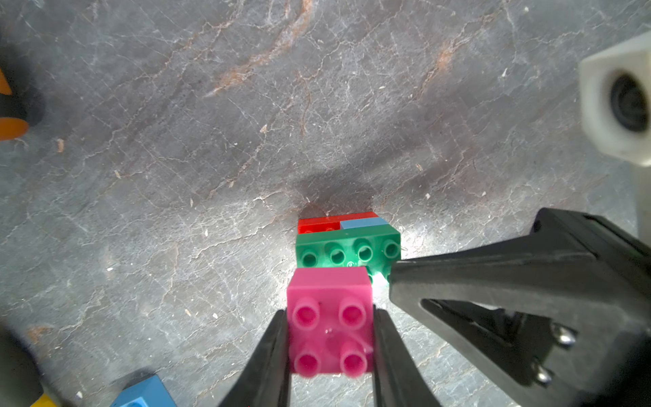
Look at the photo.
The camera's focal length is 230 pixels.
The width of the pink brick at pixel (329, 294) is 1.2 in.
